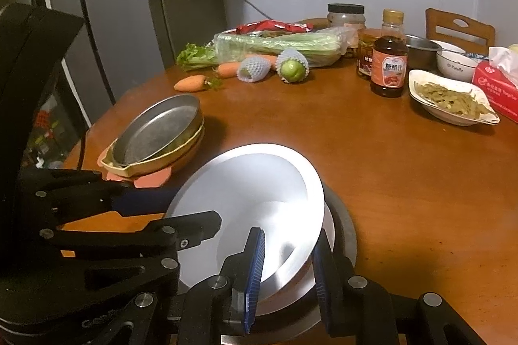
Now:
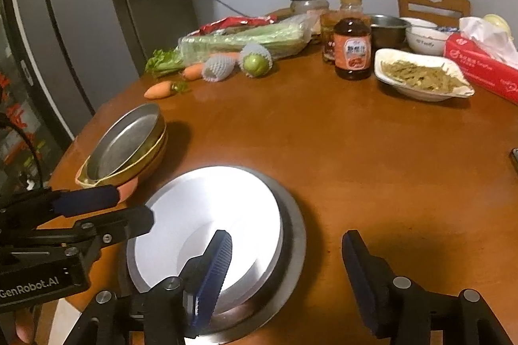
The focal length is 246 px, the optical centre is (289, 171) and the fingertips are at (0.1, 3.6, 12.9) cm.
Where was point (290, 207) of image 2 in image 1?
[340, 212]
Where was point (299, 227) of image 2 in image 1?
[350, 233]
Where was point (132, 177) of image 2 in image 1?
[165, 166]
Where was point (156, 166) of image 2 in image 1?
[190, 158]
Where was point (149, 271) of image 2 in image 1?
[187, 271]
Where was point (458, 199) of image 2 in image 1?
[483, 219]
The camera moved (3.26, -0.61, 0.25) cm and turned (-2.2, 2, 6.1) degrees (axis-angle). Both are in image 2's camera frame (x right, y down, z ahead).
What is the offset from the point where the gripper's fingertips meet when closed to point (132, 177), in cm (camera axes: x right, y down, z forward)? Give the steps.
Same point in image 1: (165, 166)
Lens distortion: too large to triangulate
Depth by eye: about 23.0 cm
Right of the camera: about -17.3 cm
Down from the camera: about 0.6 cm
Offset = (right, down, depth) - fingertips = (-17.3, 0.6, 23.0) - (0.1, 3.6, 12.9) = (-17.4, -3.0, 10.1) cm
Between the fingers? no
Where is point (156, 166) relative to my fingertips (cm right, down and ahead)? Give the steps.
Same point in image 1: (190, 158)
Lens distortion: too large to triangulate
Depth by eye: about 25.8 cm
Right of the camera: about -15.7 cm
Down from the camera: about -0.6 cm
Offset = (right, down, depth) - fingertips = (-15.7, -0.6, 25.8) - (0.1, 3.6, 12.9) = (-15.8, -4.2, 12.9) cm
Between the fingers? no
